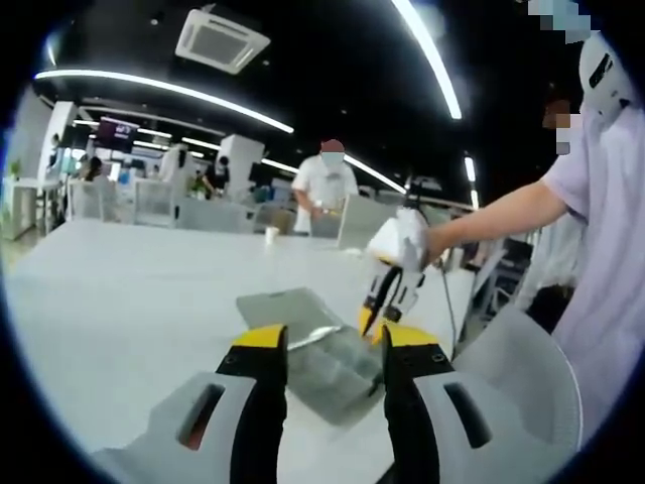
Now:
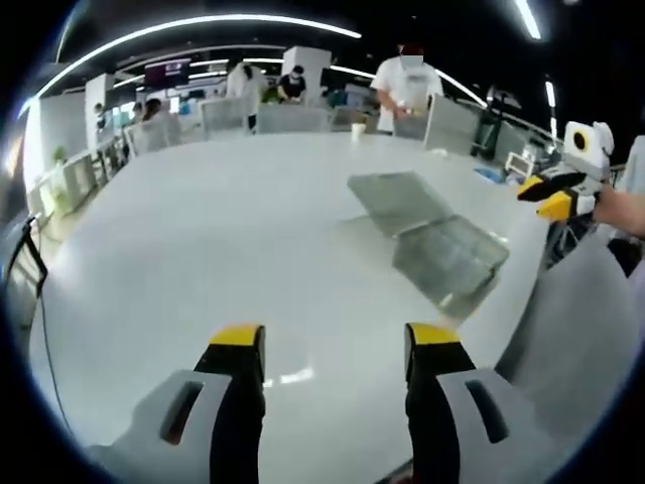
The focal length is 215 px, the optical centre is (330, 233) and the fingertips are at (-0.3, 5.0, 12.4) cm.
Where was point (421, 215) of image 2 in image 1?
[307, 331]
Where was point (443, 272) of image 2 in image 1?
[327, 387]
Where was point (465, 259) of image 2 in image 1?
[346, 374]
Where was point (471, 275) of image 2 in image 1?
[353, 388]
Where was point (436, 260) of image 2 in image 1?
[319, 376]
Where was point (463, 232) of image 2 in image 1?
[348, 345]
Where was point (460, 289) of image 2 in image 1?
[344, 402]
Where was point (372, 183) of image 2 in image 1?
[260, 302]
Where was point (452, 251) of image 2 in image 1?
[333, 367]
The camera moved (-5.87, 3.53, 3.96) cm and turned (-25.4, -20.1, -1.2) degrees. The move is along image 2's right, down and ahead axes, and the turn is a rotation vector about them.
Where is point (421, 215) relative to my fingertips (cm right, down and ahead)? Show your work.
Match in image 1: (307, 331)
Lens distortion: too large to triangulate
Estimated depth ≈ 31.4 cm
Right of the camera ≈ 14.2 cm
Down from the camera ≈ -2.8 cm
Offset = (right, down, depth) − fingertips = (14.2, -2.8, 31.4) − (-0.3, 5.0, 12.4) = (14.5, -7.8, 19.0) cm
Would the fingertips close on that exact spot? no
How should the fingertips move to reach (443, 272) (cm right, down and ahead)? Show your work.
Match in image 1: (327, 387)
Lens distortion: too large to triangulate
Estimated depth ≈ 25.4 cm
Right of the camera ≈ 15.0 cm
Down from the camera ≈ 5.2 cm
Offset = (right, down, depth) − fingertips = (15.0, 5.2, 25.4) − (-0.3, 5.0, 12.4) = (15.3, 0.2, 13.0) cm
Would the fingertips close on that exact spot? no
